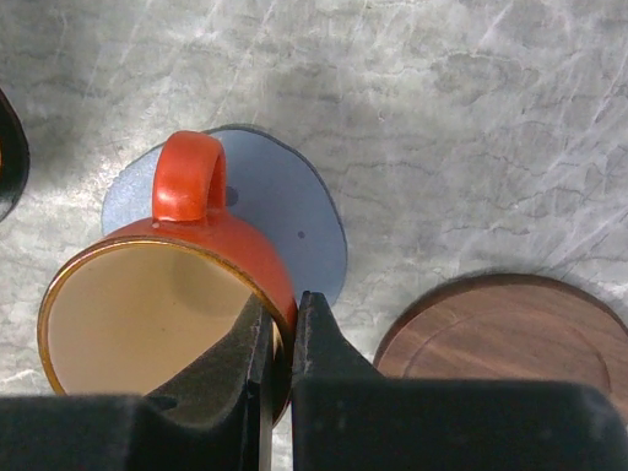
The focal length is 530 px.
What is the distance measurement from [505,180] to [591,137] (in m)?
0.03

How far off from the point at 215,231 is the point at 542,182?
0.10 metres

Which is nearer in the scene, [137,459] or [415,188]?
[137,459]

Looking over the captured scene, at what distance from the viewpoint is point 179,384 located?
8.2 centimetres

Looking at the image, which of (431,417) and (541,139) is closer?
(431,417)

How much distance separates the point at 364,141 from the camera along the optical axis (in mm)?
160

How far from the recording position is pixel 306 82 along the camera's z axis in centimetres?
15.5

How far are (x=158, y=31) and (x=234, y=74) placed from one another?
0.03 m

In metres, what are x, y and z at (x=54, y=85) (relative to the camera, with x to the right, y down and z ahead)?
(-0.081, -0.047, 0.165)

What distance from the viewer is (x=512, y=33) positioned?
0.14 metres

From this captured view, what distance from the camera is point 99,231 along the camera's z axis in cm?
18.6

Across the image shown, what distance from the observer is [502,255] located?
6.68 inches

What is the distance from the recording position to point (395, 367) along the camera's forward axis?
185 mm

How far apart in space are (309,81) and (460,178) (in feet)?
0.18

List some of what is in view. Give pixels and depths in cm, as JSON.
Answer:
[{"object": "blue-grey coaster", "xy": [299, 207], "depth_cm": 16.9}]

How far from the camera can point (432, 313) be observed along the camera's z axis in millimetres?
174

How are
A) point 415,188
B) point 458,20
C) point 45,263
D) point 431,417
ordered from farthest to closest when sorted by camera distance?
point 45,263, point 415,188, point 458,20, point 431,417

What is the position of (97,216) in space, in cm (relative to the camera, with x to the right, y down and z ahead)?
(-7.5, -0.7, 18.3)
